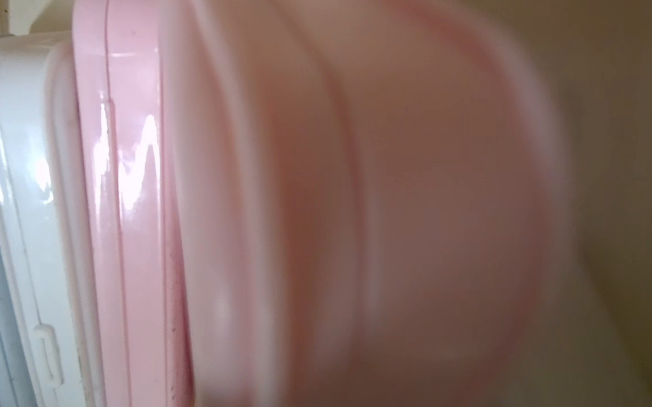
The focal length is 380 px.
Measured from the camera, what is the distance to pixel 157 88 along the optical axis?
90 millimetres

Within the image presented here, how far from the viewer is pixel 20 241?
0.09 m

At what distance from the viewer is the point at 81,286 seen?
0.09m

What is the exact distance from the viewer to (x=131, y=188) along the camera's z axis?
3.38 inches

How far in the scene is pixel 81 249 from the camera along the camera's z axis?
0.09 meters

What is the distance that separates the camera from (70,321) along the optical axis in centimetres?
9.7

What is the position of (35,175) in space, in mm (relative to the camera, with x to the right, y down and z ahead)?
(-73, -7, 83)

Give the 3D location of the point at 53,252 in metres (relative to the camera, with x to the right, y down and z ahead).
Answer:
(-0.073, 0.012, 0.089)

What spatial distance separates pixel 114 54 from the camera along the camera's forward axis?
0.08 meters

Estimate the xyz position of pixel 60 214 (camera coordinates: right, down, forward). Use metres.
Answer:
(-0.069, 0.003, 0.087)

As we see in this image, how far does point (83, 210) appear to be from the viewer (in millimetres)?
88

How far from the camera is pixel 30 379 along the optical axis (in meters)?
0.10
